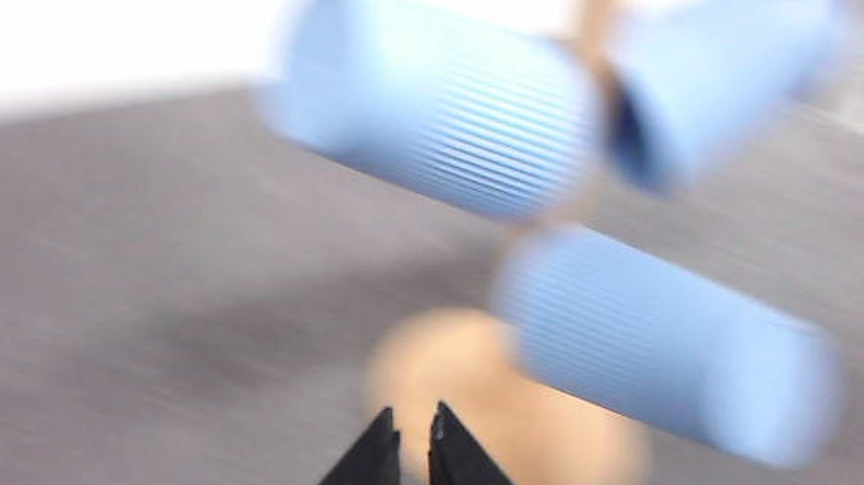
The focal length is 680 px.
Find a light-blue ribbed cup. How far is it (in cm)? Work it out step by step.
Pixel: (616, 326)
Endpoints: (638, 419), (699, 276)
Apparent size = √((699 − 638)² + (419 − 276)²) = 155 px
Real size ≈ 6.3 cm
Distance from the camera = focal length × real size ÷ apparent size = 680 × 6.3 ÷ 155 = 27.6 cm
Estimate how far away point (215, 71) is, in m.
0.746
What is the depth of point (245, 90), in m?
0.733
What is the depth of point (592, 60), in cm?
28.2
